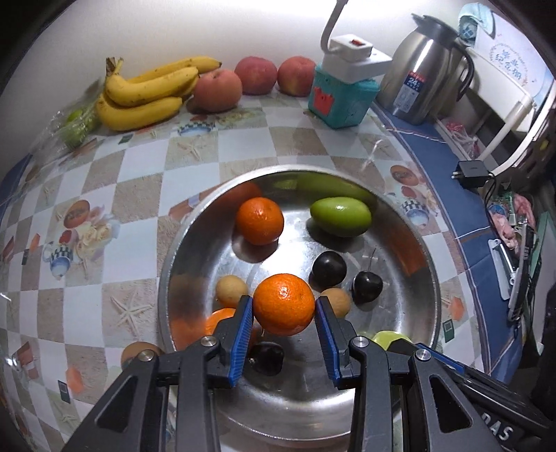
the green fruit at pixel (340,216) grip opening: 37 mm
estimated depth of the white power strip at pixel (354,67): 177 mm
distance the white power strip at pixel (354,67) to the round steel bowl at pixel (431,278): 249 mm
